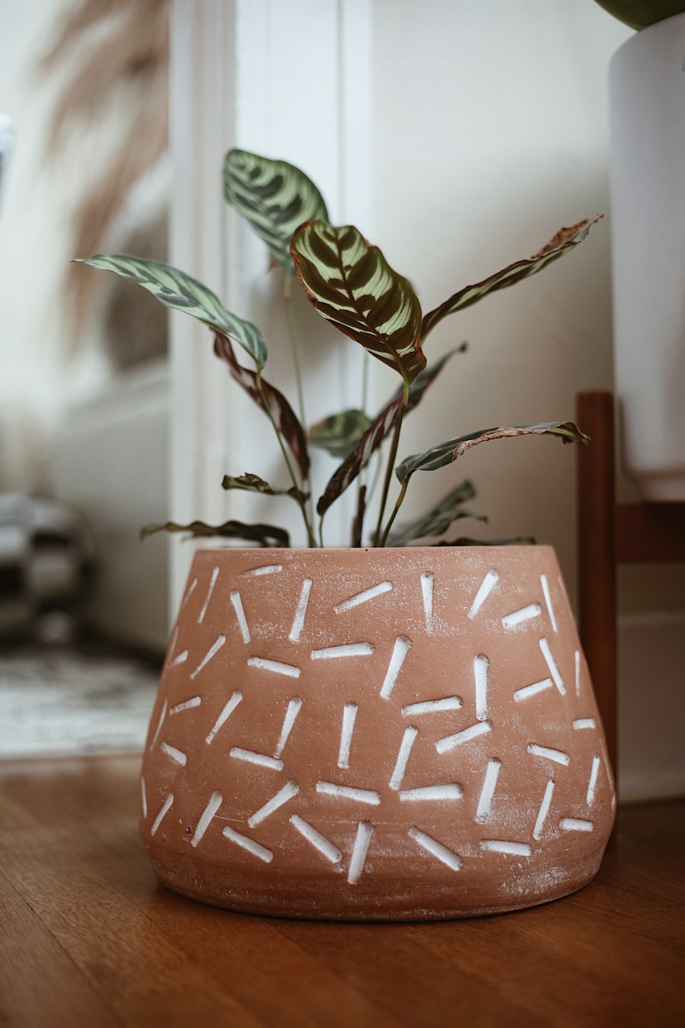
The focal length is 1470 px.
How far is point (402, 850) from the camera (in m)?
0.562
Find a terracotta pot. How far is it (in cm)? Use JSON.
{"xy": [375, 735], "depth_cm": 56.9}
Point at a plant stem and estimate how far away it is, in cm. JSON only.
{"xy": [298, 371], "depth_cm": 73.6}
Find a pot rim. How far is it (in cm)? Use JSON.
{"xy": [376, 549], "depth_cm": 58.6}
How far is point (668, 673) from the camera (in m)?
0.822
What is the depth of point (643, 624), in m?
0.818
